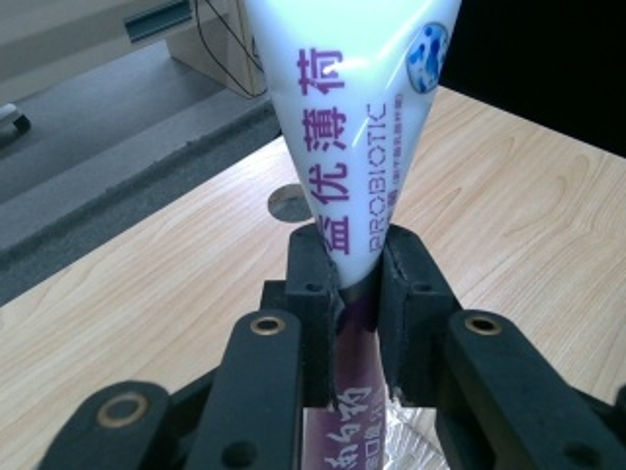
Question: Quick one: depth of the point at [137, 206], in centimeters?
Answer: 125.2cm.

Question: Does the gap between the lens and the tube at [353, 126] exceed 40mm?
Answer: Yes.

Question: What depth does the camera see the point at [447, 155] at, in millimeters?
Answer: 414mm.

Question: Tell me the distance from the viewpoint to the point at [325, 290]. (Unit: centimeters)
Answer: 7.7cm.

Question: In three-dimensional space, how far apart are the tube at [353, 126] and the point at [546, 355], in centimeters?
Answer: 26.6cm.

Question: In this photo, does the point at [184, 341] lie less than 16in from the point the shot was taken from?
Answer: Yes.

